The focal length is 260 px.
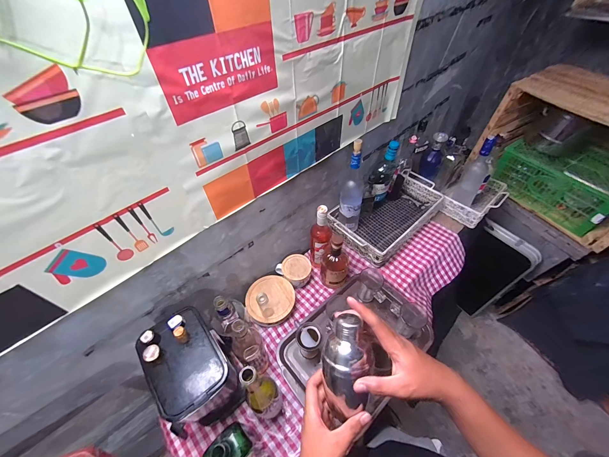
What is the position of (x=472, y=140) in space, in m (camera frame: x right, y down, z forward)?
(0.982, -0.515, 1.498)

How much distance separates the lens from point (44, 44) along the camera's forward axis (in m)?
0.28

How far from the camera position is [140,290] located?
1.815 ft

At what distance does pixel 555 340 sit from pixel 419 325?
3.177 feet

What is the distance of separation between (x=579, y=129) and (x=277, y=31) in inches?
50.38

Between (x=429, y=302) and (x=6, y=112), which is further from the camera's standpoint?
(x=429, y=302)

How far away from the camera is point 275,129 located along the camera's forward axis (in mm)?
565

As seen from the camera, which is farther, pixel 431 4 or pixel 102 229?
pixel 431 4

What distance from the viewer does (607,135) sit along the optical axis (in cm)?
94.4

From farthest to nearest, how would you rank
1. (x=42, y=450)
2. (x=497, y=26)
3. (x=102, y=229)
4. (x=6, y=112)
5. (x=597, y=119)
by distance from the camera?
(x=497, y=26), (x=597, y=119), (x=42, y=450), (x=102, y=229), (x=6, y=112)

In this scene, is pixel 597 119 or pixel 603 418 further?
pixel 603 418

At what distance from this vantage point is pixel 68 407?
0.59 m

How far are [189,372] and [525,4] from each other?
176.0 cm

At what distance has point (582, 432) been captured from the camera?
1113 millimetres

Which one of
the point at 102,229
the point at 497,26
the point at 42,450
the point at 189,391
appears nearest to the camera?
the point at 102,229

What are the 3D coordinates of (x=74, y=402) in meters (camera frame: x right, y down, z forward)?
(-0.535, 0.406, 0.597)

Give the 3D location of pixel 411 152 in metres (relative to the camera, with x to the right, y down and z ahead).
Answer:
(0.411, -0.292, 0.981)

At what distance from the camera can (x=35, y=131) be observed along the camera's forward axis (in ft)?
1.01

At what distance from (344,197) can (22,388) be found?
860 mm

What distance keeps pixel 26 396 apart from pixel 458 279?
5.378 ft

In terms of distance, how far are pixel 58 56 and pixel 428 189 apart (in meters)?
1.06

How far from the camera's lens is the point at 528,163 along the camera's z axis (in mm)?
1026

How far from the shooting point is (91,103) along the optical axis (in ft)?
1.09
